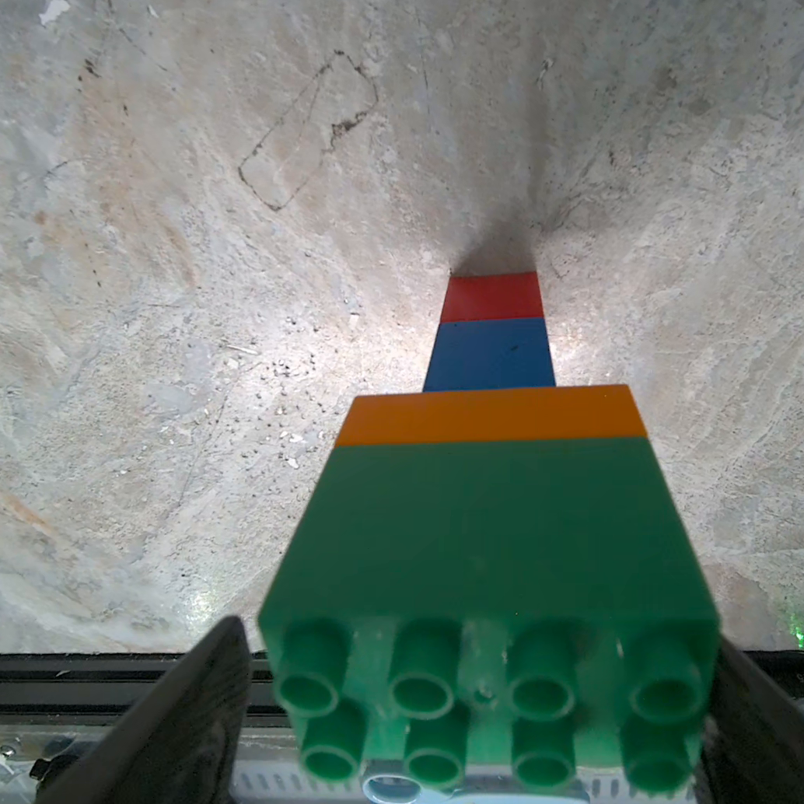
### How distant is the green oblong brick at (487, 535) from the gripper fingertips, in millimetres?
That's about 29 mm.

